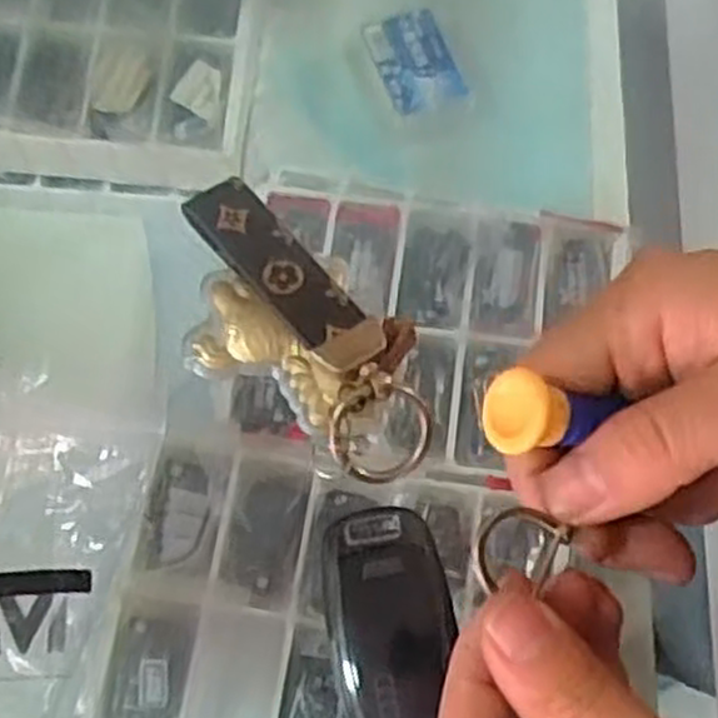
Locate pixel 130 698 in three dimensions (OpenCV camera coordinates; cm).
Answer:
(-11.8, 17.6, 48.8)

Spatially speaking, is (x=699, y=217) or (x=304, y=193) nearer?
(x=699, y=217)

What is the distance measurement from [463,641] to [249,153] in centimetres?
50.4

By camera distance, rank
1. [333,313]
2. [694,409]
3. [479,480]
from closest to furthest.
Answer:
[694,409] < [333,313] < [479,480]

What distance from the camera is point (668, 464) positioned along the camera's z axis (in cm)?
19.3

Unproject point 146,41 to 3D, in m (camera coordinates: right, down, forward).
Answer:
(-0.137, -0.204, 0.631)

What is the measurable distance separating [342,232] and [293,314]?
1.098 feet

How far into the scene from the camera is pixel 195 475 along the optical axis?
526 mm

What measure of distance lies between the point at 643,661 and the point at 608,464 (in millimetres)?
138

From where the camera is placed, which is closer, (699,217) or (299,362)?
(299,362)

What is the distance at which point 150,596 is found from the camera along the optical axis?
509 mm

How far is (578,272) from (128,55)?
1.046 ft

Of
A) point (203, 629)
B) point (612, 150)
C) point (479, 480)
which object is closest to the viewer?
point (203, 629)

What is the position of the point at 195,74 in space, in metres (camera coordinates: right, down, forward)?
(-0.105, -0.182, 0.626)

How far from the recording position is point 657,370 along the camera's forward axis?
207mm

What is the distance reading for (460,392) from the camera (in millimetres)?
577

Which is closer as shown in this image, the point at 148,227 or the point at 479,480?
the point at 479,480

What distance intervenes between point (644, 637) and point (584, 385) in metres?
0.139

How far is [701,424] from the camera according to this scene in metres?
0.191

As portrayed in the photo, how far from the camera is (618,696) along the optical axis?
18.5 centimetres

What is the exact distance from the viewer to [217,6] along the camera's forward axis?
650mm

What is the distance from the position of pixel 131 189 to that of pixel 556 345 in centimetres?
49.0

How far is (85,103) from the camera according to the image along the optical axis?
610mm
